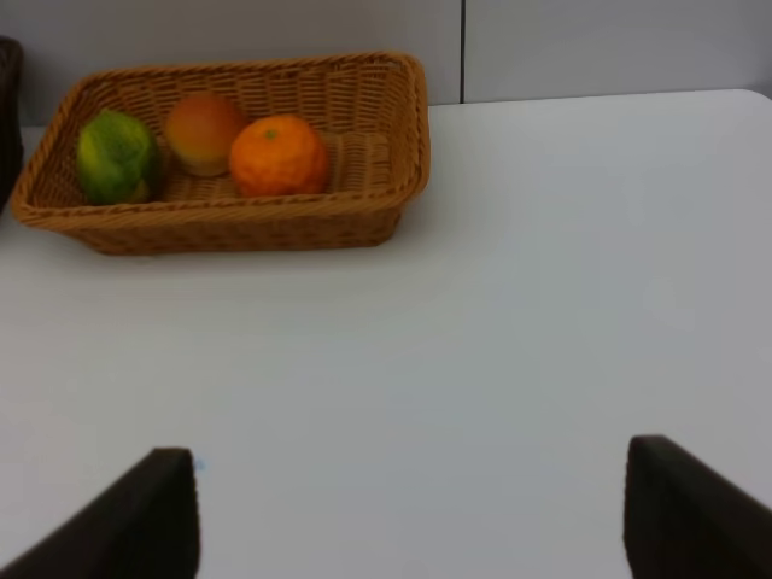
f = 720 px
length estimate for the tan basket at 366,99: 30 centimeters
